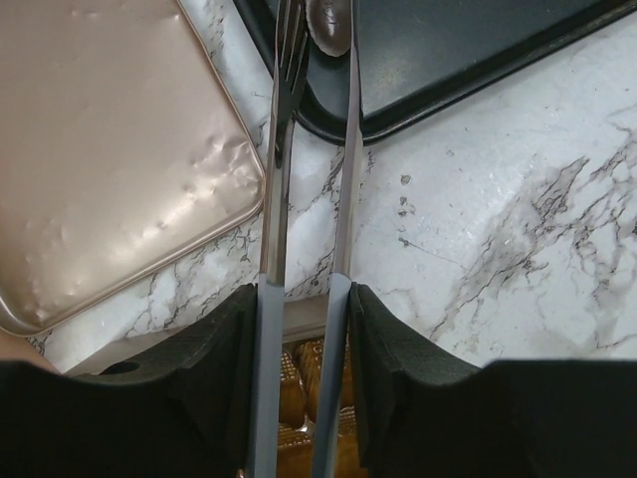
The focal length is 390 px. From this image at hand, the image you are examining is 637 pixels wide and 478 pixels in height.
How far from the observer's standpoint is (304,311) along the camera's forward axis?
0.684 ft

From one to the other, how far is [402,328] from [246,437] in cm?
5.9

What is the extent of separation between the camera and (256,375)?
0.123 metres

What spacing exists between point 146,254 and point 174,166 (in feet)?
0.178

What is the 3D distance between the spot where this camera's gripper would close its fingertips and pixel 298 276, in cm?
8.2

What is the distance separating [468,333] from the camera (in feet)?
0.759

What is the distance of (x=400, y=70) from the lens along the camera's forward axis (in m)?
0.212

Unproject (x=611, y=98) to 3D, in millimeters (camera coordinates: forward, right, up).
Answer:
(212, 159, 80)

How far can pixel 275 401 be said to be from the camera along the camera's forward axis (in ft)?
0.403

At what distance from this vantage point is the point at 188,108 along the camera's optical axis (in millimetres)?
217

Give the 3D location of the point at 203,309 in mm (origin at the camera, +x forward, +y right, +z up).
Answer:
(235, -71, -39)

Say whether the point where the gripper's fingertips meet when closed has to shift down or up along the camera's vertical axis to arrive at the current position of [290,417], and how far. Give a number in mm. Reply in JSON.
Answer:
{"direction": "down", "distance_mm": 68}

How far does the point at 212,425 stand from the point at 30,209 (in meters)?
0.218

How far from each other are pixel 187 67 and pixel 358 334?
185 mm

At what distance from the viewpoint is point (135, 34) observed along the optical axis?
0.701 ft

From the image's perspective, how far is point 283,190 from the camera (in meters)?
0.144

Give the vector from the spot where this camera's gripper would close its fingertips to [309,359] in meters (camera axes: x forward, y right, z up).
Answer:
(0.042, 0.000, -0.038)

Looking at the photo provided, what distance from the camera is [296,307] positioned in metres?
0.218

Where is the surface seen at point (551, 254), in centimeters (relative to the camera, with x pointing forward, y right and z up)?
(22.4, 13.3, -0.6)

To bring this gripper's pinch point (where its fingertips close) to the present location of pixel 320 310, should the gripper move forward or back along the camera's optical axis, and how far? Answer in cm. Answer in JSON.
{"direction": "forward", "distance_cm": 5.6}

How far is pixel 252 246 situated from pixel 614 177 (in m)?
0.210

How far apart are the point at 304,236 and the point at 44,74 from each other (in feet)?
0.569
